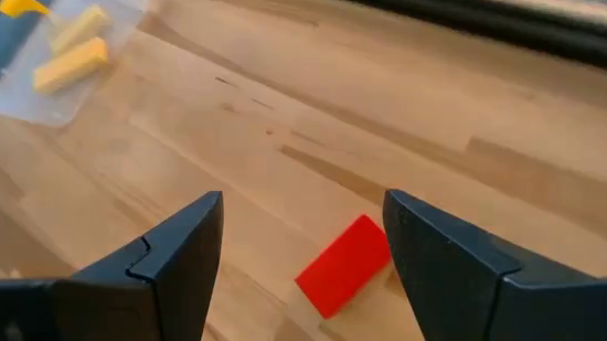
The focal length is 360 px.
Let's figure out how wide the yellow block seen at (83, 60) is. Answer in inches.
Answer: Roughly 1.3 inches.
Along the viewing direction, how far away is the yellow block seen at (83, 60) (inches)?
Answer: Around 15.0 inches.
